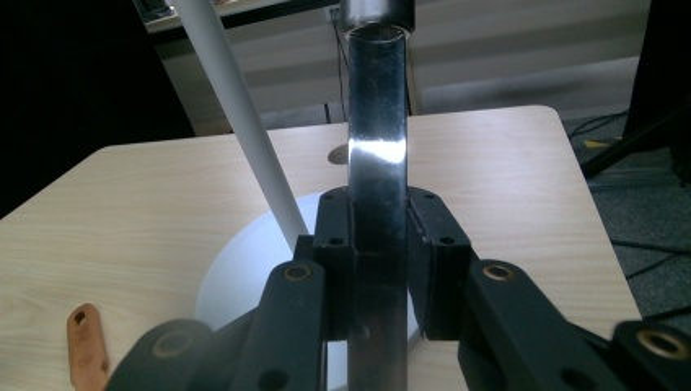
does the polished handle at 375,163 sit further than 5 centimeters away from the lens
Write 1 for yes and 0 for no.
1
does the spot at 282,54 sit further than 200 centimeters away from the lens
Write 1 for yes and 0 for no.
0
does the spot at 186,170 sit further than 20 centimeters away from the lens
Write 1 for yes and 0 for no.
1
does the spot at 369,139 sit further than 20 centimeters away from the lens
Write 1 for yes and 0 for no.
0
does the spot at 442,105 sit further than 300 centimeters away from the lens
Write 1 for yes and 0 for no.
0
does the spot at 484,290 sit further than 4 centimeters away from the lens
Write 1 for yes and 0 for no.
1
